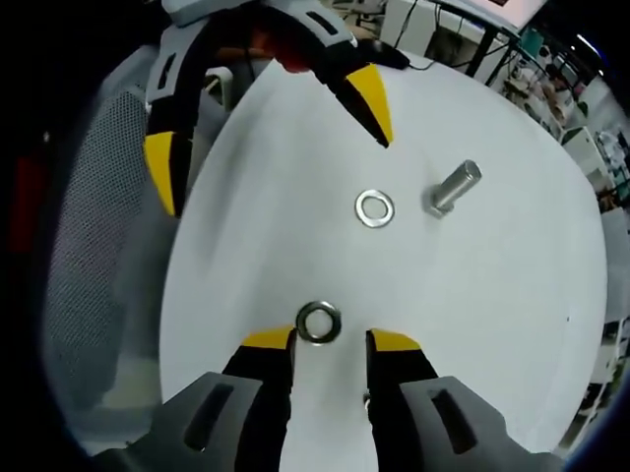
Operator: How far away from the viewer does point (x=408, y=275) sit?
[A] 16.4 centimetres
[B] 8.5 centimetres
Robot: [A] 16.4 centimetres
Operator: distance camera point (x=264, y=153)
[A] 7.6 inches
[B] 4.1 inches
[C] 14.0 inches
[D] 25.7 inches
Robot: [A] 7.6 inches
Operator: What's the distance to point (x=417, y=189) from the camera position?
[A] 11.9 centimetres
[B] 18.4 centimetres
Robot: [B] 18.4 centimetres
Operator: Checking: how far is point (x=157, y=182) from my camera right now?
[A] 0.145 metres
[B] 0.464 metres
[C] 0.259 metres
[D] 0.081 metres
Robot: [D] 0.081 metres
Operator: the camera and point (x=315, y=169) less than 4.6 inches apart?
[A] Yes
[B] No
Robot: [B] No
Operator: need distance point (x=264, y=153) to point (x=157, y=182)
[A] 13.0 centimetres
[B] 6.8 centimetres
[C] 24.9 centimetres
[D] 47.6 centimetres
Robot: [A] 13.0 centimetres
